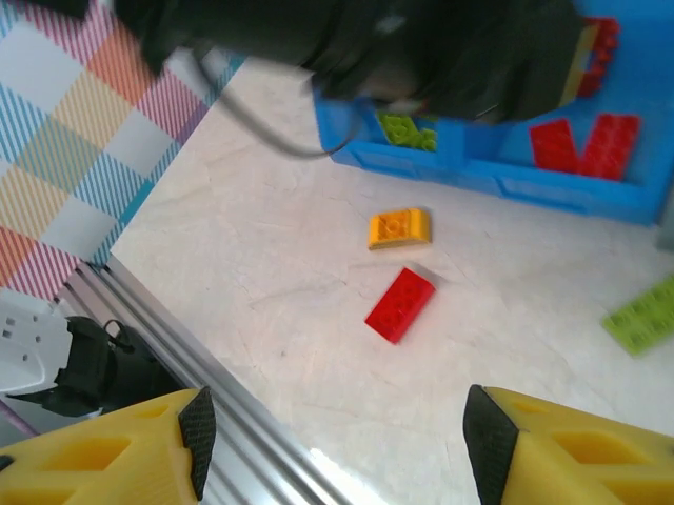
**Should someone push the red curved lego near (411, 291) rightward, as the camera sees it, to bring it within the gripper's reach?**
no

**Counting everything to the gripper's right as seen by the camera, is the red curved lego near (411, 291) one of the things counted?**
yes

